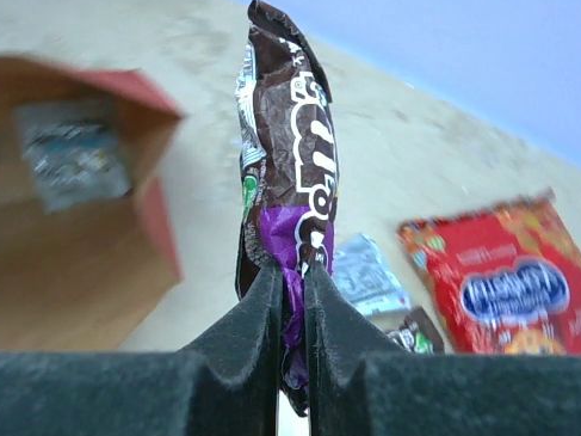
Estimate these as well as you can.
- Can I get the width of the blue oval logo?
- 2.4in
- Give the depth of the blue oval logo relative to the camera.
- 19.1in
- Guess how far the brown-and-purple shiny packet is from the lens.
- 5.5in
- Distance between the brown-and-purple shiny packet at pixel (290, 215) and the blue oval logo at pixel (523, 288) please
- 16.7in
